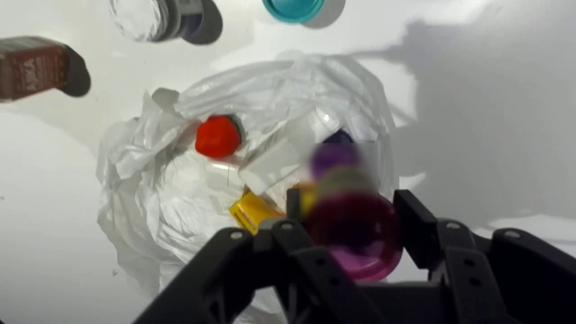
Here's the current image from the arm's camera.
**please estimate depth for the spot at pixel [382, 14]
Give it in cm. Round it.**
30 centimetres

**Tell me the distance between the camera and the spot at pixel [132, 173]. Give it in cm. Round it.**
33 centimetres

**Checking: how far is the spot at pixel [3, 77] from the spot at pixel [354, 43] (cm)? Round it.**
31 centimetres

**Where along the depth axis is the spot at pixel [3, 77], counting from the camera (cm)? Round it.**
28 centimetres

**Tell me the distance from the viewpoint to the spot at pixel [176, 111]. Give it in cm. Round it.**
31 centimetres

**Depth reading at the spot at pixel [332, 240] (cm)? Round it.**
15 centimetres

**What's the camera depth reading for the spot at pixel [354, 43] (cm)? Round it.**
31 centimetres

